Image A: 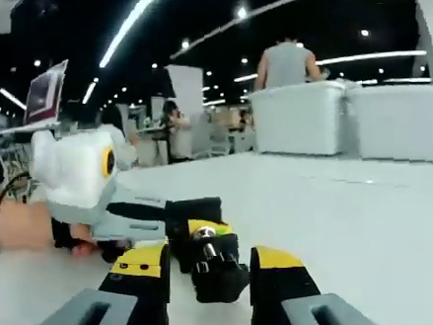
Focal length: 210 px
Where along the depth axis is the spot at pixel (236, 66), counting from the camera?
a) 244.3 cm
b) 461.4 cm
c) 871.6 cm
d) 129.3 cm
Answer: b
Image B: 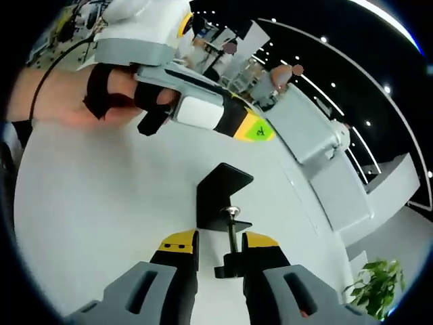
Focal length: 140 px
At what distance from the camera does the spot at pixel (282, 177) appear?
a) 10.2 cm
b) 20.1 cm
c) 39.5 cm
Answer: c
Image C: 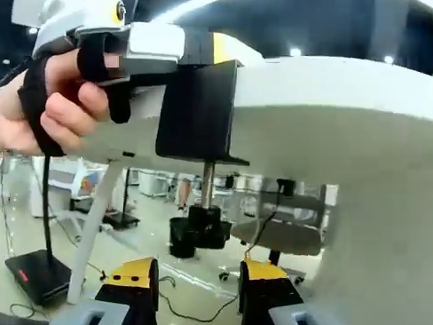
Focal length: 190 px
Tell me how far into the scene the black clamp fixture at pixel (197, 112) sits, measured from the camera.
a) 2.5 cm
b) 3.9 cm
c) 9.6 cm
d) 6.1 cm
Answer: c
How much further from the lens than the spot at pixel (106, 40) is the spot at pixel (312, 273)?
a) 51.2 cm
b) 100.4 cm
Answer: b
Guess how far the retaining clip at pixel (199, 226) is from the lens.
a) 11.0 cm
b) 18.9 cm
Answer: a
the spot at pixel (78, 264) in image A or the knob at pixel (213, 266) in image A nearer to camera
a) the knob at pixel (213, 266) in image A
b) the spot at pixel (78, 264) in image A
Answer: a
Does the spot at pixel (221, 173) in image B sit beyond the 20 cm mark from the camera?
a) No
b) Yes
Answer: a
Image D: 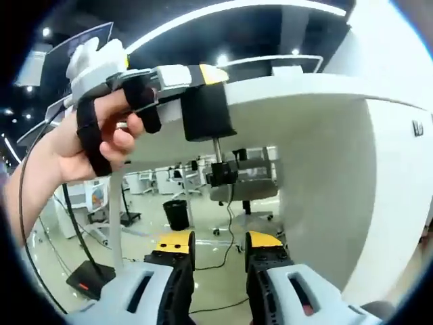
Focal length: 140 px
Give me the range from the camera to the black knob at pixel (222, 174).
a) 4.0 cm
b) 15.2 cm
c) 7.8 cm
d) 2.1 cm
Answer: b
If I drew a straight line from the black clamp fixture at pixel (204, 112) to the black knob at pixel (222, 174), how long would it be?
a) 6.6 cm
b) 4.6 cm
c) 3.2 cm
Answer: a
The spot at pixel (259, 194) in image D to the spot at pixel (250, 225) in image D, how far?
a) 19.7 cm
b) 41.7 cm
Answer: b
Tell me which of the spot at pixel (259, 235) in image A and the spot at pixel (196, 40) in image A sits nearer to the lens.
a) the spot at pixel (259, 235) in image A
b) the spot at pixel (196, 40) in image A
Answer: a
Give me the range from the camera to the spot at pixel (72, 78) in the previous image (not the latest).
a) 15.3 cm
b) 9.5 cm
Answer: b
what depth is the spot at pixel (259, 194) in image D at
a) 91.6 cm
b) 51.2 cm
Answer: a
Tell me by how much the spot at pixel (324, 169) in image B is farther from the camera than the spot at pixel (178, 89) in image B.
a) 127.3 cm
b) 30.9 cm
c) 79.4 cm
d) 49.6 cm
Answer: d
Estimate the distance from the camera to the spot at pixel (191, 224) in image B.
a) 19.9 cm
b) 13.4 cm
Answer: b
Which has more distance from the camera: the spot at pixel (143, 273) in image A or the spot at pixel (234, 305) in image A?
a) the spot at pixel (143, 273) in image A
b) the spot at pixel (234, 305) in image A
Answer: b
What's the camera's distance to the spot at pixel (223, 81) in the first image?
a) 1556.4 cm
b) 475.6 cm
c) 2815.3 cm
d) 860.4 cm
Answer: b
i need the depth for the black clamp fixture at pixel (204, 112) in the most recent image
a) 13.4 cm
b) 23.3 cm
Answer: a
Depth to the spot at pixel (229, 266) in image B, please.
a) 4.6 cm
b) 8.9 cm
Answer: b
